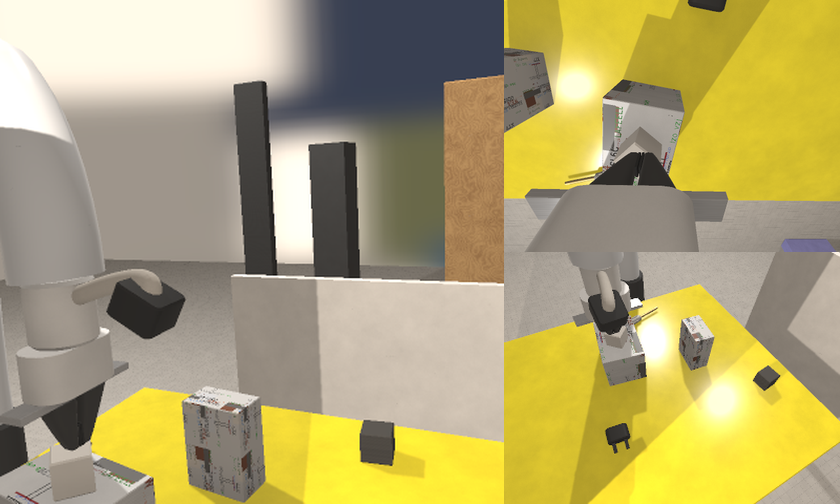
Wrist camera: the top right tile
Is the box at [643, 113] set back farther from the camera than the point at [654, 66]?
no
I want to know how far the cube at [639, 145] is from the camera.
0.150 metres
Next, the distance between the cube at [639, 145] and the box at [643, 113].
0.036 metres
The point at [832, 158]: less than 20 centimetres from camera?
no
